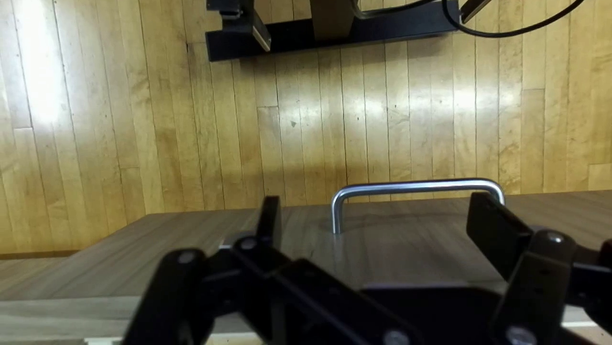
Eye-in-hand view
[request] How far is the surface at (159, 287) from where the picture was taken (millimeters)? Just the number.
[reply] 96
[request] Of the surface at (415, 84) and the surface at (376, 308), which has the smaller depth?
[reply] surface at (376, 308)
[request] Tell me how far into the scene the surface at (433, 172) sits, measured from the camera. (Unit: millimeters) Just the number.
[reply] 926
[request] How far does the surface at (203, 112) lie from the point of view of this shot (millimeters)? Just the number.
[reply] 929
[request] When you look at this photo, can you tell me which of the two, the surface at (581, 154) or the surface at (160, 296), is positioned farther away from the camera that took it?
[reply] surface at (581, 154)
